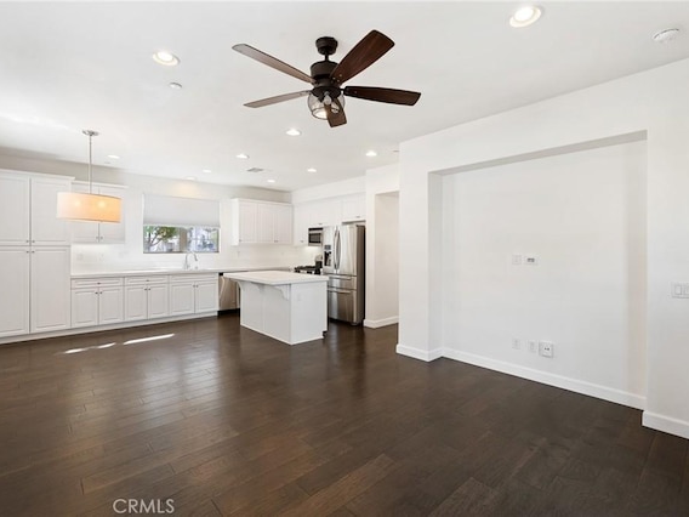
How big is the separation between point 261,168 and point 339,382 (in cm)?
385

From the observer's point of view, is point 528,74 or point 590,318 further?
point 590,318

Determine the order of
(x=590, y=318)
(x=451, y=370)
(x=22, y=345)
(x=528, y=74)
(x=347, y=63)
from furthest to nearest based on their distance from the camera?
(x=22, y=345)
(x=451, y=370)
(x=590, y=318)
(x=528, y=74)
(x=347, y=63)

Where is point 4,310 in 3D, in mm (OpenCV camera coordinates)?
(-4576, 695, 4860)

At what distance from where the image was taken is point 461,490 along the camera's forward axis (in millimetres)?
2026

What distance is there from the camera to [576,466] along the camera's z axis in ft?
7.39

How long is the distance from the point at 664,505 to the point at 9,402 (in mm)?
4789

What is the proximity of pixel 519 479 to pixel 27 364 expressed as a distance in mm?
5074

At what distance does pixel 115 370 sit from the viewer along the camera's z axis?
394 cm

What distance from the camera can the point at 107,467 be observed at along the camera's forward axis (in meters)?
2.22

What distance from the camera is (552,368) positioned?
3.54m

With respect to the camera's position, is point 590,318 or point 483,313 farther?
point 483,313

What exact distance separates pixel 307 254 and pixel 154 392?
549cm

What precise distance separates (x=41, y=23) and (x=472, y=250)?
13.4 feet

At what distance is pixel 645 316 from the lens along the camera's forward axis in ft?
9.65

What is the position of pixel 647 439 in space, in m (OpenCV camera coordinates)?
(2.16, 1.29, 2.54)

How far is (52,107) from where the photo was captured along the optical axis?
136 inches

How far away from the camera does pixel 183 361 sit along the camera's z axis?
14.1 feet

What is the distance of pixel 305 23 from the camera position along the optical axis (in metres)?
2.15

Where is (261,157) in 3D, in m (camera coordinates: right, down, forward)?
(-1.21, -1.48, 5.26)

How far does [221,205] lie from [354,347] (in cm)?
454

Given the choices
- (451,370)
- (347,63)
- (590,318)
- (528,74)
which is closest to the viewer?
(347,63)

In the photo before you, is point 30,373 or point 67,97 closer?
point 67,97
